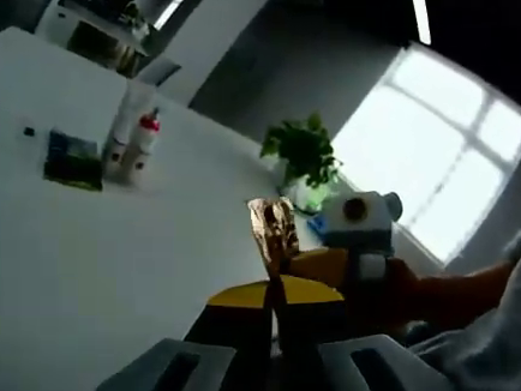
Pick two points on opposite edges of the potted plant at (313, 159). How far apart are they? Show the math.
True size ≈ 28.2 cm
Opposite edges: (280, 175), (332, 151)
Size in the image = √((332 - 280)² + (175 - 151)²) = 57 px
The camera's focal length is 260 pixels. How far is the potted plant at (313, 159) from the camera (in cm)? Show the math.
Depth = focal length · true size / size in the image = 260 · 28.2 / 57 = 128.6 cm
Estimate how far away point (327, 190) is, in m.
1.32
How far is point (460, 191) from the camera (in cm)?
193.4
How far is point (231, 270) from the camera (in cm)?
44.7
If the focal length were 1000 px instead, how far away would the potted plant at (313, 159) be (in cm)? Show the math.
Depth = focal length · true size / size in the image = 1000 · 28.2 / 57 = 494.7 cm
